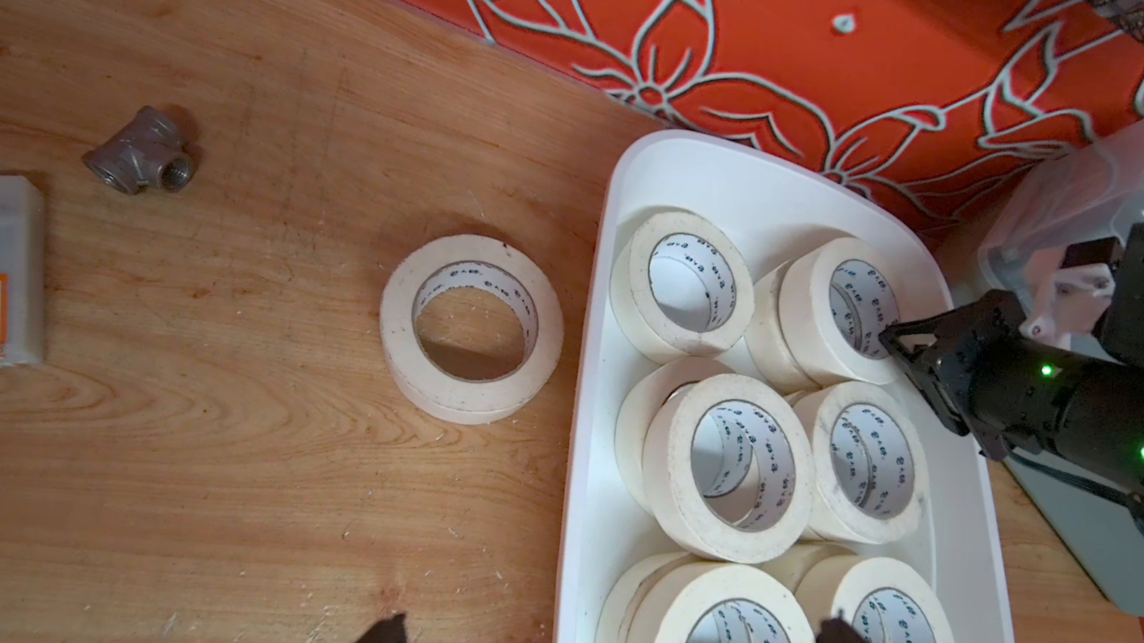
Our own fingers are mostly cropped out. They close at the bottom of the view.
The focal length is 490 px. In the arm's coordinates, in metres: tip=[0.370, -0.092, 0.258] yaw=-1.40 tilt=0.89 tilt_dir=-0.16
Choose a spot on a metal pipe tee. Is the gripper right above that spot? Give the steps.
Metal pipe tee: at (141, 158)
Where the gripper would land: (460, 585)
Error right in the image: about -0.206 m
Error up in the image: about 0.219 m
Image right, in the arm's axes = (cos(yaw), sin(yaw)) = (cos(-1.40), sin(-1.40)) = (0.170, -0.985)
Image up, in the arm's axes = (-sin(yaw), cos(yaw)) = (0.985, 0.170)
Move = error right * image right + error up * image up = -0.206 * (0.170, -0.985) + 0.219 * (0.985, 0.170) = (0.181, 0.240) m
Target = tip + move = (0.370, -0.092) + (0.181, 0.240) = (0.551, 0.148) m
Length of the move = sqrt(0.181^2 + 0.240^2) = 0.301 m
Lined up (within 0.02 m)? 0.301 >= 0.02, so no
